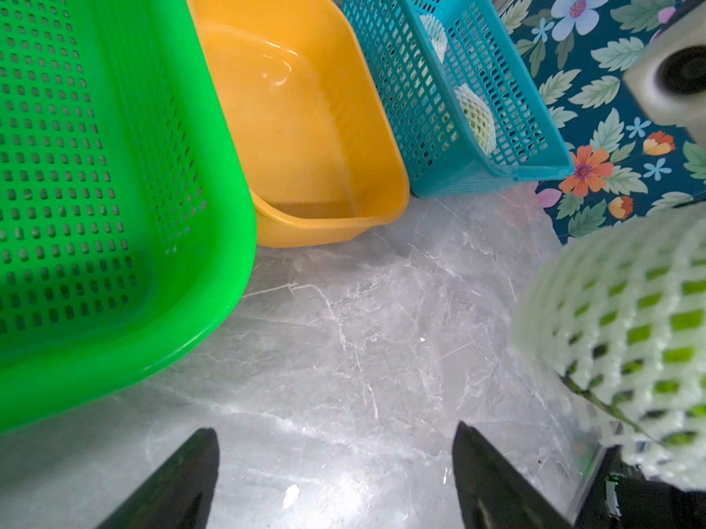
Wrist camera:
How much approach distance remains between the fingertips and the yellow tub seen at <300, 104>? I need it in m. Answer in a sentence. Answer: In the gripper's forward direction, the gap from the tips to the yellow tub seen at <300, 104> measures 0.31 metres.
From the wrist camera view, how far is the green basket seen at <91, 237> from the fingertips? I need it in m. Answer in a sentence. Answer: From the fingertips, the distance to the green basket seen at <91, 237> comes to 0.19 metres.
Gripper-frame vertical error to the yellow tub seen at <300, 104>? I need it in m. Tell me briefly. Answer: Go 0.09 metres up.
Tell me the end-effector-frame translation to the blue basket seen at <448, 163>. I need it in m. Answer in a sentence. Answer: To bring the fingertips to the blue basket seen at <448, 163>, the gripper must move 0.11 metres right, 0.04 metres up and 0.27 metres forward.
